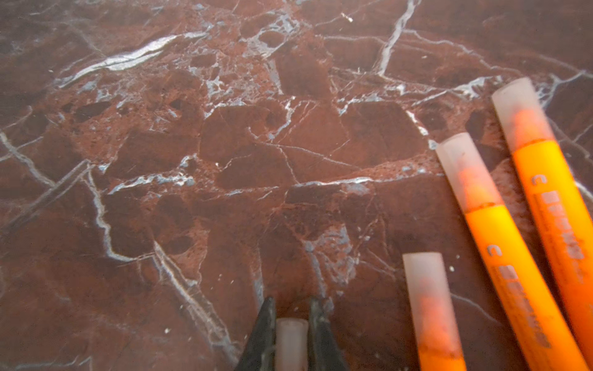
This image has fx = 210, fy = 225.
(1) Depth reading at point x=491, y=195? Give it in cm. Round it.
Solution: 9 centimetres.
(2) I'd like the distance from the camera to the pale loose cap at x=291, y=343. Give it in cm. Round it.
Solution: 8 centimetres.
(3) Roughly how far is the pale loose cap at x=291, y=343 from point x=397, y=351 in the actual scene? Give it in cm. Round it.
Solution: 5 centimetres.
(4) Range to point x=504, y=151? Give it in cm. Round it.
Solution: 11 centimetres.
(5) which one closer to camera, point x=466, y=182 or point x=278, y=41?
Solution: Point x=466, y=182.
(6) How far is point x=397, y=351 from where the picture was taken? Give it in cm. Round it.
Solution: 9 centimetres.
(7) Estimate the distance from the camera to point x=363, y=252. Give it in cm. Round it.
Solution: 10 centimetres.
